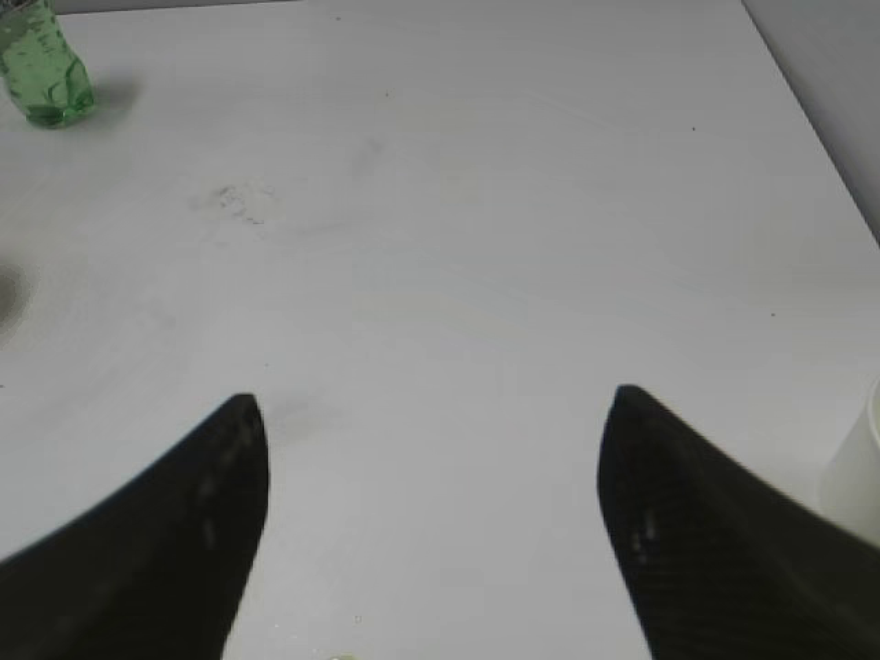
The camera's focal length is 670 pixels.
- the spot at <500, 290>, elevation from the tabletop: 0.0cm.
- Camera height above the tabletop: 33.5cm.
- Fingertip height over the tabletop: 22.3cm.
